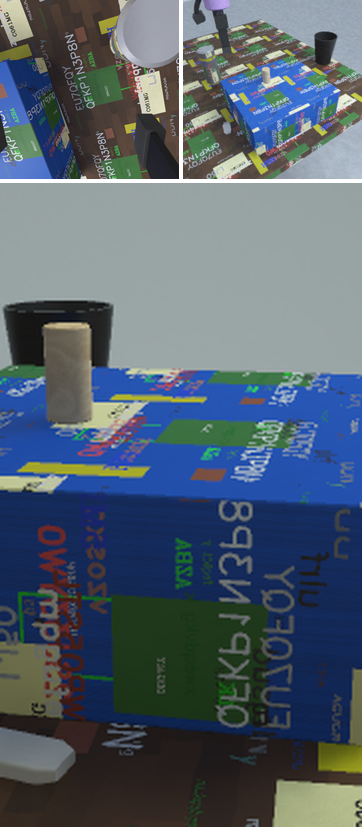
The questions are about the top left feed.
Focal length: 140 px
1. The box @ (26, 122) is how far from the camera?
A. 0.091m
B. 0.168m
B
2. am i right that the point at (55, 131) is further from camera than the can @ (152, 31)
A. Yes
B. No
A
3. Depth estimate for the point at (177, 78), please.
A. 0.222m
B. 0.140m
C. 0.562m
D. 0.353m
A
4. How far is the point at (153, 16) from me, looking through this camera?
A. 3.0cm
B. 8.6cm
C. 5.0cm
B
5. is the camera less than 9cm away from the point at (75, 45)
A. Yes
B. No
B
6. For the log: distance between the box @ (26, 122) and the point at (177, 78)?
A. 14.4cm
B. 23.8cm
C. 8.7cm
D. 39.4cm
B
